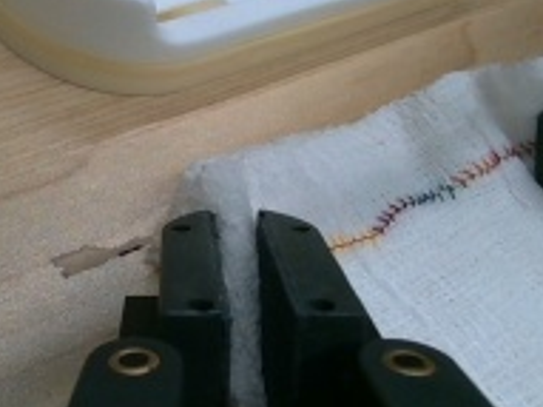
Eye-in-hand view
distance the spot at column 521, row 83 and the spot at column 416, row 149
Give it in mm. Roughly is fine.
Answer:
About 30 millimetres.
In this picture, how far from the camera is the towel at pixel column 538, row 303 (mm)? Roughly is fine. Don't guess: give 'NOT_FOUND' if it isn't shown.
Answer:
About 127 millimetres.
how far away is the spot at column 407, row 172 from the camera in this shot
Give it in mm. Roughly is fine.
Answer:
About 140 millimetres.
